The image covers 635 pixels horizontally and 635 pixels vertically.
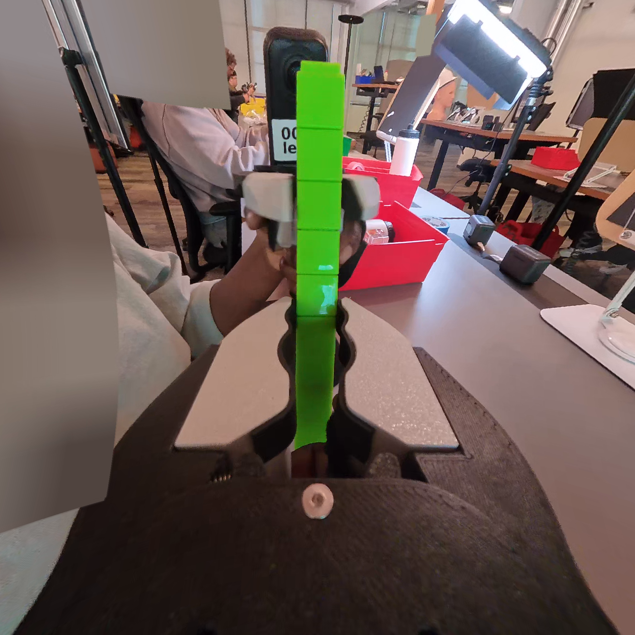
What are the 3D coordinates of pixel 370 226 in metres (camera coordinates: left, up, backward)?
(-0.118, 0.202, -0.590)

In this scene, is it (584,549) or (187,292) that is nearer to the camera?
(584,549)

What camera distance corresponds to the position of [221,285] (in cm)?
35.0

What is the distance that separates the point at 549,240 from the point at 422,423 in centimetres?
283.1

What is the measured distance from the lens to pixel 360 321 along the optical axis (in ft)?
0.353

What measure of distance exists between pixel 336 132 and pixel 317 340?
91 millimetres

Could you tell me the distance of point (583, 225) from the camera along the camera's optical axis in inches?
69.80

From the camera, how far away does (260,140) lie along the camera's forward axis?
0.937 m

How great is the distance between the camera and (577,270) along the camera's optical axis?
2.170m

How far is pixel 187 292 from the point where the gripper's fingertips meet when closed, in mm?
282

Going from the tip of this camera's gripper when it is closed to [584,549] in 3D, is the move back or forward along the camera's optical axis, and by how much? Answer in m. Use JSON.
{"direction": "forward", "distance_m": 0.094}

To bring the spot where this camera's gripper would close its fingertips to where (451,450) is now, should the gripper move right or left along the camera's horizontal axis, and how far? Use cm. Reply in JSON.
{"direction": "right", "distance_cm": 3.2}

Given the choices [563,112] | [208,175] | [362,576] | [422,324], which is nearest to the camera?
[362,576]

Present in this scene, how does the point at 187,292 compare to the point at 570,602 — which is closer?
the point at 570,602

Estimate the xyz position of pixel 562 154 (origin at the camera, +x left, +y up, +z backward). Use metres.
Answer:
(-1.636, 1.090, -1.782)

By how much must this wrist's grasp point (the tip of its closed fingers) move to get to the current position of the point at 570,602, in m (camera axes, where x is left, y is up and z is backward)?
(-0.040, -0.053, 0.103)

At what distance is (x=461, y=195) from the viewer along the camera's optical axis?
137.66 inches

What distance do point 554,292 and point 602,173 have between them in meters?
1.651

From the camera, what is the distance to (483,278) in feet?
1.946

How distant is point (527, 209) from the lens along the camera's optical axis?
3542mm

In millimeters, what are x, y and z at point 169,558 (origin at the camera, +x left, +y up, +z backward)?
(24, -39, -43)

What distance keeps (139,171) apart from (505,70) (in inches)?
167.85

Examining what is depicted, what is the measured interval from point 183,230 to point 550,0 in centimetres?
629.4

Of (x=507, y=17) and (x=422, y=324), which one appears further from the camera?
(x=507, y=17)

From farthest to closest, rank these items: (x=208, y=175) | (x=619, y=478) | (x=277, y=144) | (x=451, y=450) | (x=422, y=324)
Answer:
(x=208, y=175)
(x=422, y=324)
(x=619, y=478)
(x=277, y=144)
(x=451, y=450)

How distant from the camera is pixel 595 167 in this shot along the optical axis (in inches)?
61.29

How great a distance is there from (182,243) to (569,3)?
6.417 metres
